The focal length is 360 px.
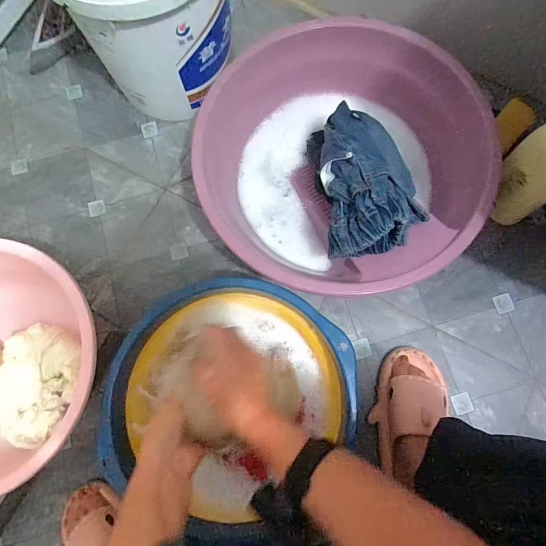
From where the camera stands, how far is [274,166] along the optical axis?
71.4 centimetres

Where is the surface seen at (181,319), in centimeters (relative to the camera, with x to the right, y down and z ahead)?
(-14.8, 7.5, 57.9)

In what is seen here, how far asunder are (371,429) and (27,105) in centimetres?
98.8

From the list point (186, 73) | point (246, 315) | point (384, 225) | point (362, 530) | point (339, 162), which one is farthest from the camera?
point (186, 73)

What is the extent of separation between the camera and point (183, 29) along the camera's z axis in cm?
58.8

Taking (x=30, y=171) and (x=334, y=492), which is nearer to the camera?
(x=334, y=492)

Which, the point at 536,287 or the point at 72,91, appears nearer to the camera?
the point at 536,287

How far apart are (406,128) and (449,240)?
293 mm

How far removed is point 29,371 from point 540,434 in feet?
2.839

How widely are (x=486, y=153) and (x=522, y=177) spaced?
0.086 m

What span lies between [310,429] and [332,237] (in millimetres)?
304

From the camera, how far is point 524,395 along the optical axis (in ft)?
2.202

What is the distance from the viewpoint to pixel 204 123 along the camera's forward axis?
0.600m

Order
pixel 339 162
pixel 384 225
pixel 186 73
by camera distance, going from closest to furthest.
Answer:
1. pixel 384 225
2. pixel 339 162
3. pixel 186 73

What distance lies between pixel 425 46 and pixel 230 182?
16.72 inches

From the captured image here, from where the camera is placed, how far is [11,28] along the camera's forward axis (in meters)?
0.846

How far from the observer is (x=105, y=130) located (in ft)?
2.620

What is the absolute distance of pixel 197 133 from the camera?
1.951ft

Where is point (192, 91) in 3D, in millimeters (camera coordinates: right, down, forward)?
(-161, -365, 722)

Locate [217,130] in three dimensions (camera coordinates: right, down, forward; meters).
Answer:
(-0.095, -0.245, 0.618)

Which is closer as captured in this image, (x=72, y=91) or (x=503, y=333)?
(x=503, y=333)

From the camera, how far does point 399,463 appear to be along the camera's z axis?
0.592m

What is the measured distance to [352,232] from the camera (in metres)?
0.529
